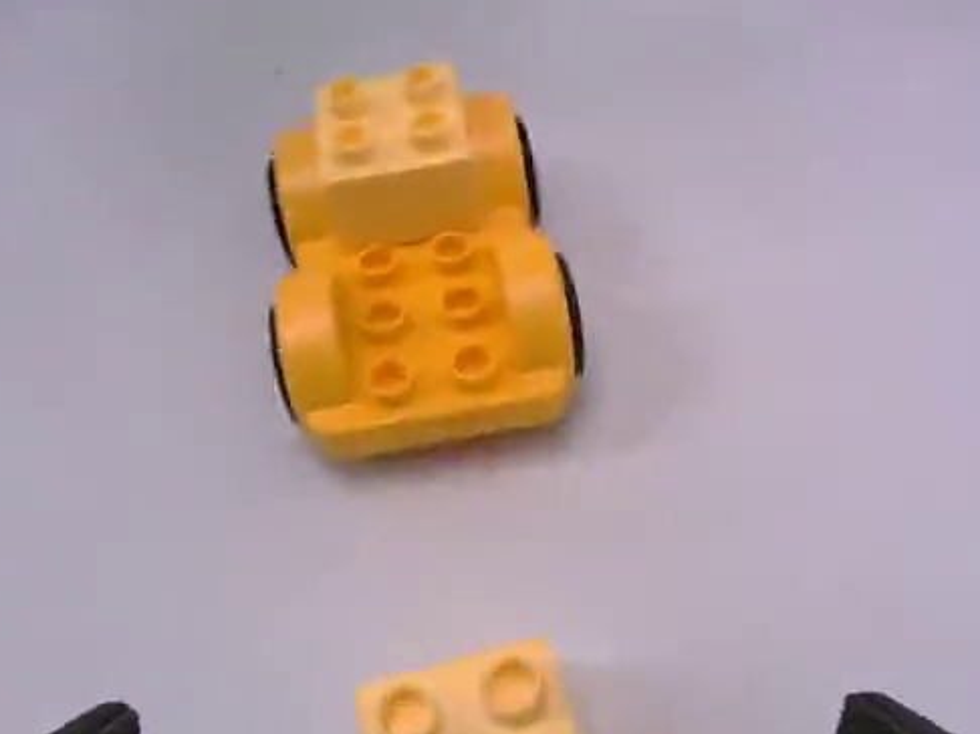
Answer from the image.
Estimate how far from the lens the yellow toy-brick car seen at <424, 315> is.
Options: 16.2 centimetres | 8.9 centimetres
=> 16.2 centimetres
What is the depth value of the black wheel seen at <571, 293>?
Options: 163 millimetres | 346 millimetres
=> 163 millimetres
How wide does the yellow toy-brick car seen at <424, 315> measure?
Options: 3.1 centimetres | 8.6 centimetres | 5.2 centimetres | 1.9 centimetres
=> 5.2 centimetres
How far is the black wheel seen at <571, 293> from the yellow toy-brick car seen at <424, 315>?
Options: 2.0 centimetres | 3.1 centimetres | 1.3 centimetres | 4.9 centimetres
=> 3.1 centimetres
